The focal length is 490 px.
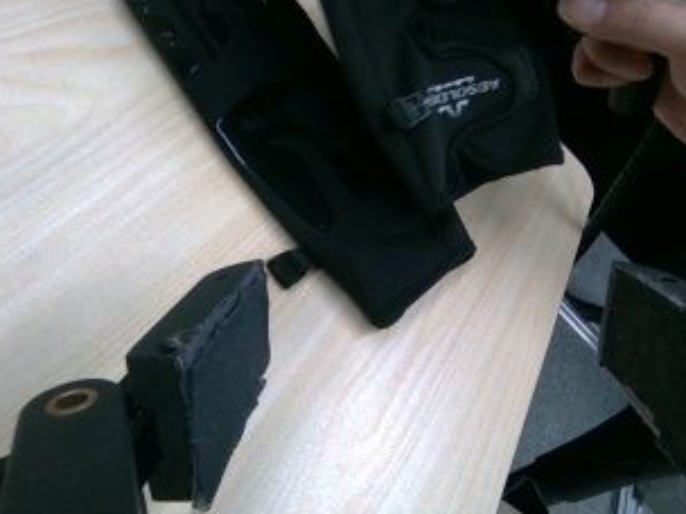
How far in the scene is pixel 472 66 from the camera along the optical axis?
0.213m

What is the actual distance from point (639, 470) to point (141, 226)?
41.6 cm

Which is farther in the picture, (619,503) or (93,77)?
(619,503)

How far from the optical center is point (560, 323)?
1.206 meters

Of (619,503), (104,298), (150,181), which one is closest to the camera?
(104,298)

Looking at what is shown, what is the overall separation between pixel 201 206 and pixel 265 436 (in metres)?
0.091

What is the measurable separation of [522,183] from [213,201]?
20.9 centimetres

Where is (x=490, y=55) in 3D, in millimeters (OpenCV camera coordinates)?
(66, -90, 214)

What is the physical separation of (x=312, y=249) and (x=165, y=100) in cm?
8.7

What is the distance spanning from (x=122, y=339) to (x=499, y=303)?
18.0 cm

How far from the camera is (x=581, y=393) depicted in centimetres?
114.2

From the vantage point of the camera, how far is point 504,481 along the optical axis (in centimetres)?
20.7

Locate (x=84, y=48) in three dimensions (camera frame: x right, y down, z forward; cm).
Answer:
(-10.2, -8.3, 20.6)

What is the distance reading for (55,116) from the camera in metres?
0.188

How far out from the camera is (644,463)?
1.214 ft

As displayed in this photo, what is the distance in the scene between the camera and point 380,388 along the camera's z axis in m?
0.200

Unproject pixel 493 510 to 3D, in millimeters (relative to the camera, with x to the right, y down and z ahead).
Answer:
(63, 107, 198)

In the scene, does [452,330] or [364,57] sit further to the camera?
[452,330]

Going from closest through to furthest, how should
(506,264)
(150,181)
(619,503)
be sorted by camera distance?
(150,181) → (506,264) → (619,503)

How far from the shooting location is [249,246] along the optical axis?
201mm

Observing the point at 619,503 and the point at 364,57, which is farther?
the point at 619,503

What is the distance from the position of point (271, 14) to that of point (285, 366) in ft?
0.583

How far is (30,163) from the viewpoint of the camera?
17.6cm
